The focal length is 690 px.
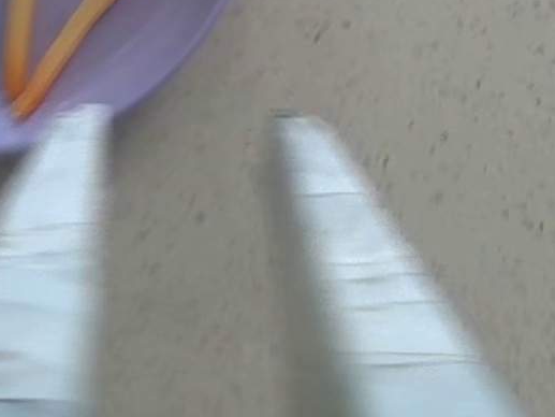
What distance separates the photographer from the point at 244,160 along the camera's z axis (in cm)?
27.2

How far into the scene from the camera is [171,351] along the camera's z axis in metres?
0.280

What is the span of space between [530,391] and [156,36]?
199 millimetres

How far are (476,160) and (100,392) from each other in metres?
0.172

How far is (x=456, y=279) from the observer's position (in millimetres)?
288

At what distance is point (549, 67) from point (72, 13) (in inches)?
6.95

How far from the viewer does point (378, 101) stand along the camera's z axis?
0.275 metres

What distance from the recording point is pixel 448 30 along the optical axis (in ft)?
0.897

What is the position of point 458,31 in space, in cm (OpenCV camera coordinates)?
(6.5, -6.6, 27.4)

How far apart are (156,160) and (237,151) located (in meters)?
0.032

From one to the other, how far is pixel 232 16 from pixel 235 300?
11.0 centimetres

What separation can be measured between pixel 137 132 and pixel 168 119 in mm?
13

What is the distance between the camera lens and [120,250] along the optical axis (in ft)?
0.886

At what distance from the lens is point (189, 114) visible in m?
0.265

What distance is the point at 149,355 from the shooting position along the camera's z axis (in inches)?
10.99

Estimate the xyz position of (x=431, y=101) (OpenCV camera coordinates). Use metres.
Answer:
(0.055, -0.040, 0.277)

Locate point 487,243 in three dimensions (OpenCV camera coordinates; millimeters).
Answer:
(77, 13, 288)

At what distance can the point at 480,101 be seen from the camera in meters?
0.279
